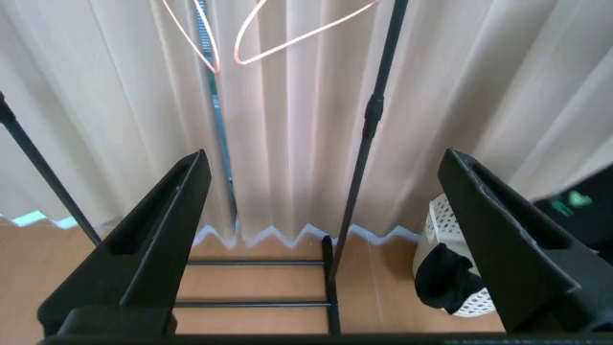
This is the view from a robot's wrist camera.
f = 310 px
**Find the distance between the surface at column 578, row 92 and the camera.
A. 32.7 inches B. 63.5 inches**
A

**Camera distance of the surface at column 316, row 181?
A. 82.0 inches B. 147.2 inches C. 25.5 inches D. 45.7 inches**
D

**closest to cam between the surface at column 562, row 203 and the surface at column 411, row 65?
A. the surface at column 411, row 65 B. the surface at column 562, row 203**
B

**Is the gap between the camera and the surface at column 363, row 97 smaller than 20 inches?
A. Yes B. No**
B

